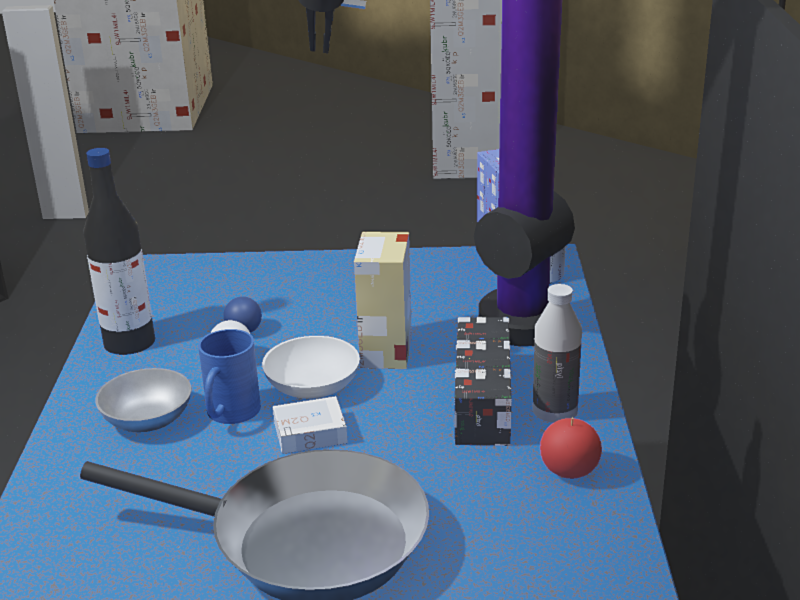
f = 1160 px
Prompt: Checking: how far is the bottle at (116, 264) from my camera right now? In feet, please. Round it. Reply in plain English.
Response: About 5 feet from the camera.

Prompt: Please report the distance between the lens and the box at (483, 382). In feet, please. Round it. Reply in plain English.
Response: 5 feet, roughly.

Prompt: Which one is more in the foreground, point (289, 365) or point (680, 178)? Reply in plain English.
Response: Looks like point (289, 365).

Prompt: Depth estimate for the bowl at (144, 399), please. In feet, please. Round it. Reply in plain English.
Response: Roughly 5 feet.

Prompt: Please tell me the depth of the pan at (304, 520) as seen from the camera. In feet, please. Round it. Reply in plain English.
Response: It's 4 feet away.

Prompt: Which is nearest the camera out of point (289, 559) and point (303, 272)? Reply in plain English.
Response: It looks like point (289, 559) is nearer.

